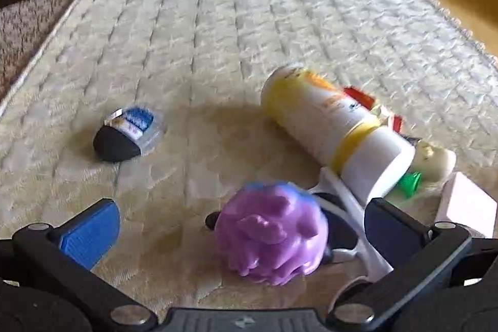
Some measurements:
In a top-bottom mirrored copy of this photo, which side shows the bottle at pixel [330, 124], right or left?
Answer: Right
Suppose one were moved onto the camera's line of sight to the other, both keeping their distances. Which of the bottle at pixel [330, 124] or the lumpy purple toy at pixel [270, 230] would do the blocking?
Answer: The lumpy purple toy
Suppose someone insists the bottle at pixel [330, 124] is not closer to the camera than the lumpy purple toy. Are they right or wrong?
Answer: Right
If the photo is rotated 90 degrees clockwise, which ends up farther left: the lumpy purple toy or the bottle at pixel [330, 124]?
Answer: The lumpy purple toy
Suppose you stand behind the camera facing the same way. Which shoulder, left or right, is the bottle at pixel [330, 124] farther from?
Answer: Left
